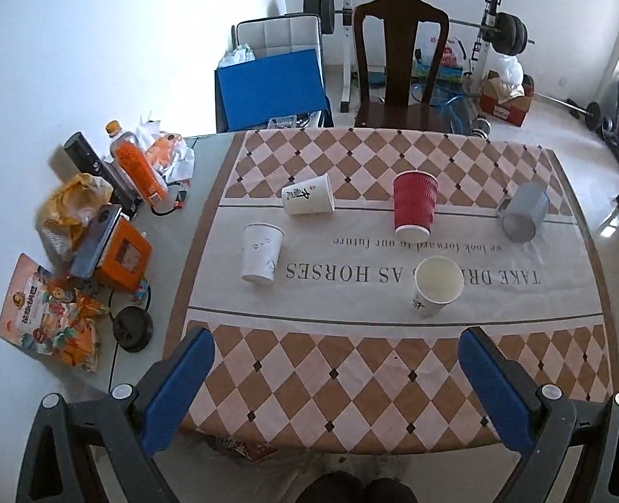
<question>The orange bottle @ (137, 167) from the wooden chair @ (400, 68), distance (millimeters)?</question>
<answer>1149 millimetres</answer>
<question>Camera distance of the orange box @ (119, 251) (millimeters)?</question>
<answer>487 millimetres</answer>
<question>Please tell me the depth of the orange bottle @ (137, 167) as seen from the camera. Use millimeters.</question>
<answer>541 millimetres</answer>
